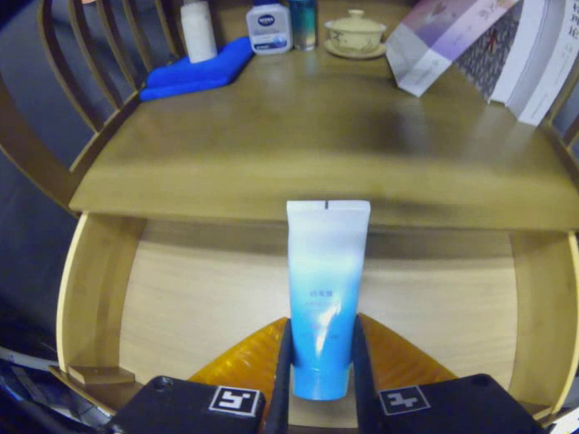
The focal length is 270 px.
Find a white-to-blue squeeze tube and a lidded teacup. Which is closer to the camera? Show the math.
White-to-blue squeeze tube: pixel (324, 293), depth ≈ 11.6 cm
Lidded teacup: pixel (356, 33), depth ≈ 25.5 cm
Depths: 11.6 < 25.5
Closer to the camera: white-to-blue squeeze tube
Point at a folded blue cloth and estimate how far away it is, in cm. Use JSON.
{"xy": [196, 73], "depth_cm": 25.8}
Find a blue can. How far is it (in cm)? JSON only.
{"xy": [303, 16], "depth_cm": 27.0}
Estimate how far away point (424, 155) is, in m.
0.20
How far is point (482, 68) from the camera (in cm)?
24.3
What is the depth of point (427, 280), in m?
0.26
